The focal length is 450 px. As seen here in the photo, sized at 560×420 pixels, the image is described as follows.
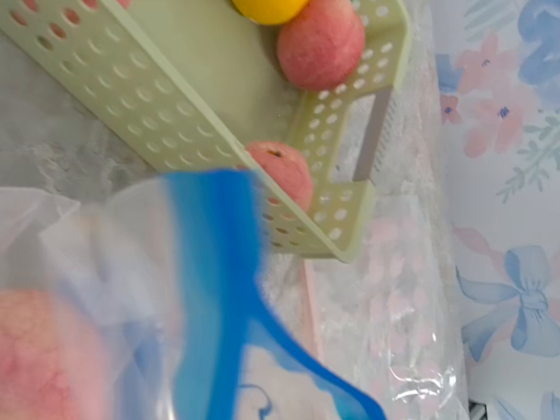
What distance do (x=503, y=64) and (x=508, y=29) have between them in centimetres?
3.9

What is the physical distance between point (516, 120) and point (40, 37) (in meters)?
0.613

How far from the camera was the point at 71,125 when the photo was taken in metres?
0.243

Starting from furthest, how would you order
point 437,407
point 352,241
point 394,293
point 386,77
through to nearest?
point 437,407
point 394,293
point 386,77
point 352,241

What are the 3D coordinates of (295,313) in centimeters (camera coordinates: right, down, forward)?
(1.1, 8.3, 38.2)

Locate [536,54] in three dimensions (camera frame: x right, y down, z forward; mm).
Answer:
(304, -171, 651)

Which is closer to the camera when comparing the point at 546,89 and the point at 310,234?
the point at 310,234

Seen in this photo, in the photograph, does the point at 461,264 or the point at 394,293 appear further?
the point at 461,264

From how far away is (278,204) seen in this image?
0.270m

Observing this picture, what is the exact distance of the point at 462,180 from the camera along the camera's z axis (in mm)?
706

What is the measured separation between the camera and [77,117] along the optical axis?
24.6 centimetres

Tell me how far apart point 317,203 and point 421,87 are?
0.332 metres

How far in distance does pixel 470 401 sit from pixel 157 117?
0.671 m

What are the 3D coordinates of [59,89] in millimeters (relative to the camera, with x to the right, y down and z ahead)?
(-122, -61, 240)

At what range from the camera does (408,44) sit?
394 mm

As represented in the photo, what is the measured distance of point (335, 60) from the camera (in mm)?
367

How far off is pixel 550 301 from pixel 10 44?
0.677 metres

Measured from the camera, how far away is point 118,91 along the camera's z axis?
0.752 feet

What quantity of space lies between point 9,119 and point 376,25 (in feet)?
0.960

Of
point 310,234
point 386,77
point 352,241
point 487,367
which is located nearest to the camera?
point 310,234

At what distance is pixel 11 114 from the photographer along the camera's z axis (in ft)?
0.712

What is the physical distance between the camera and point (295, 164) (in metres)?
0.306

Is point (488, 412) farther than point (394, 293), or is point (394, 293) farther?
point (488, 412)
